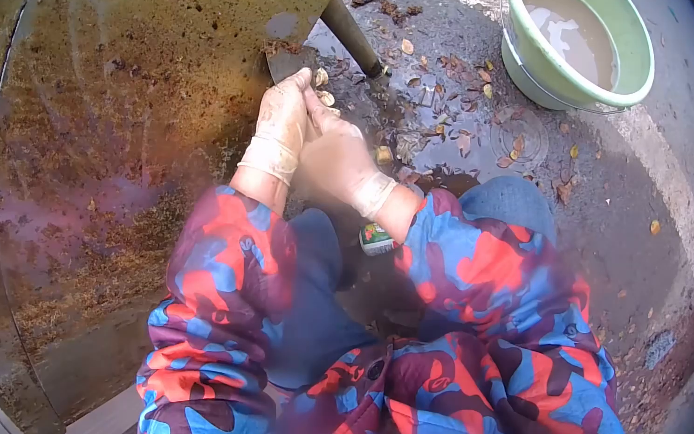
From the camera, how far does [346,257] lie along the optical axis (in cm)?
75.5

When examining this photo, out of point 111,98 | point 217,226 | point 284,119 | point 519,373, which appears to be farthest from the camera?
point 284,119

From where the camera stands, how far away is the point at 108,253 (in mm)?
201

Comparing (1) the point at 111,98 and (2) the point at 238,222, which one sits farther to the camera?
(2) the point at 238,222

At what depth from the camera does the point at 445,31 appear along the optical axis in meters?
0.593

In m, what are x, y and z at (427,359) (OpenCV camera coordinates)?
(0.073, 0.121, 0.217)

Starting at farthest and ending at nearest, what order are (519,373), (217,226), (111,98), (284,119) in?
(284,119) → (217,226) → (519,373) → (111,98)

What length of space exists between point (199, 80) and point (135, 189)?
114 millimetres

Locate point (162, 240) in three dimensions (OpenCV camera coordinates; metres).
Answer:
(-0.207, 0.025, 0.272)

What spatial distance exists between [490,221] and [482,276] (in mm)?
58

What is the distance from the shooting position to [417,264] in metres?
0.263

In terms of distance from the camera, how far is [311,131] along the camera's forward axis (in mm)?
306

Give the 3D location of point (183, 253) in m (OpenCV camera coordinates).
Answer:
(-0.156, 0.035, 0.240)

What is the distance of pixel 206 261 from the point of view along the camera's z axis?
23.0 cm

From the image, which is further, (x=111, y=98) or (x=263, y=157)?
(x=263, y=157)

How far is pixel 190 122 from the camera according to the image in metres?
0.226

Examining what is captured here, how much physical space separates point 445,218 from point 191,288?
0.243m

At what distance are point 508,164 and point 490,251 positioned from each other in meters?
0.472

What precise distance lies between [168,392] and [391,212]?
25.4cm

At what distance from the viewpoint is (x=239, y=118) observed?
28.8 centimetres

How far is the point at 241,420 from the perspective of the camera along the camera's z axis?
0.558 feet

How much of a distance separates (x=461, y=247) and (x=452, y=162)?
1.515 feet

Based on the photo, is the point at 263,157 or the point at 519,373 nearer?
the point at 519,373
